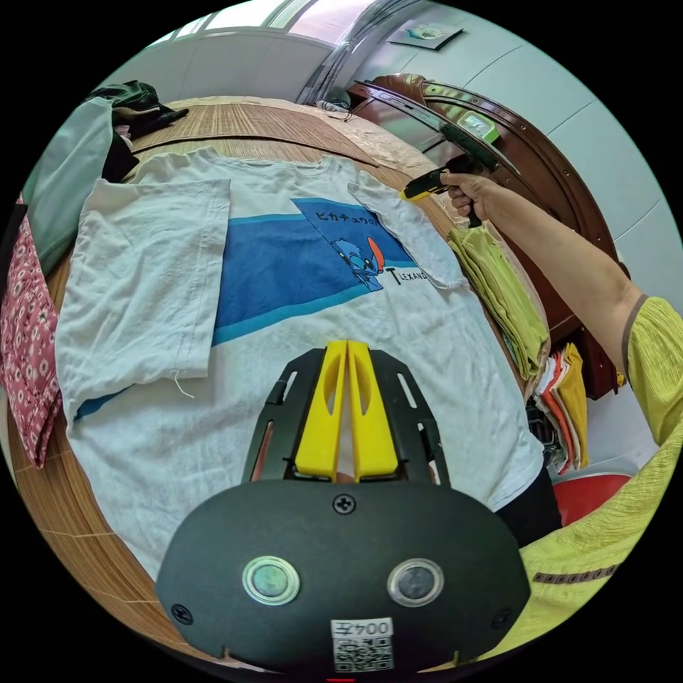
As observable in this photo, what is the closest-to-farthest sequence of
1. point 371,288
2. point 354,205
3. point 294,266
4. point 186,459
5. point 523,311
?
1. point 186,459
2. point 294,266
3. point 371,288
4. point 354,205
5. point 523,311

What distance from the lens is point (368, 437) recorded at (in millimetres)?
71

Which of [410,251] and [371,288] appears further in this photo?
[410,251]

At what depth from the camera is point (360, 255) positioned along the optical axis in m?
0.27

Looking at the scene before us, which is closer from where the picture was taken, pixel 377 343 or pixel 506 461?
pixel 377 343

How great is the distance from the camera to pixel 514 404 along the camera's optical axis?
344 millimetres

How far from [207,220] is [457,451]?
0.42m

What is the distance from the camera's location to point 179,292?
14.0 centimetres

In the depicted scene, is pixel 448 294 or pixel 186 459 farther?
pixel 448 294

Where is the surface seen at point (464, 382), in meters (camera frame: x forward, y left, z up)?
(0.276, -0.185, -0.053)

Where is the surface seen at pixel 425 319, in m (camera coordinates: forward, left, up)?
(0.282, -0.119, 0.042)

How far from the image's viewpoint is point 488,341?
14.56 inches

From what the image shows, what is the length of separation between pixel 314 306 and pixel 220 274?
10.3 cm

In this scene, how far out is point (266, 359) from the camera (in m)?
0.17

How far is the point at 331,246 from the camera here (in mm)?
253

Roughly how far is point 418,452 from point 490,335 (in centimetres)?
44.7

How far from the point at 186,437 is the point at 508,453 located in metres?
0.49

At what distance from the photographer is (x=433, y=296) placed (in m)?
0.32

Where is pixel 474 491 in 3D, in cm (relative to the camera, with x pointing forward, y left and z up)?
(20.9, -18.8, -21.0)

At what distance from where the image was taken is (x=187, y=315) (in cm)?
13.7

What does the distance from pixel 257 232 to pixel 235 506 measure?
0.26 m

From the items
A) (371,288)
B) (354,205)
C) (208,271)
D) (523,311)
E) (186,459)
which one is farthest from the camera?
(523,311)

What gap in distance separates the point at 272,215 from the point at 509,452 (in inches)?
22.74
